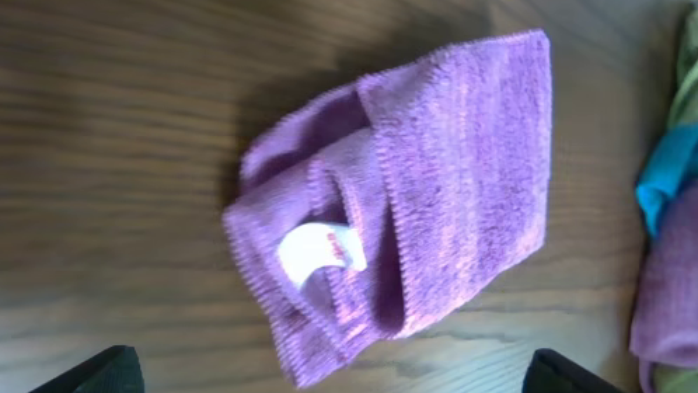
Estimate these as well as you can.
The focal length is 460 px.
From where the camera is, is the spot at pixel (174, 4) the more distant one compared to the spot at pixel (332, 94)?
No
What's the z-distance of the spot at pixel (374, 352) from the camera, in metres? Just the number.
0.23
Where along the depth axis is the spot at pixel (278, 156), counting from the camera, in metres? Just the number.
0.18
Judge whether the spot at pixel (418, 47) lies more than 0.1 metres away from the camera.
Yes
How far off is the spot at pixel (688, 41) from whoever took this picture, in metres? Just the number.
0.44
Check whether the distance from the camera to the spot at pixel (223, 51) is below 0.08 metres.
No
Checking: how far is the spot at pixel (223, 51) from the spot at pixel (374, 352), in metres? Just the number.
0.16
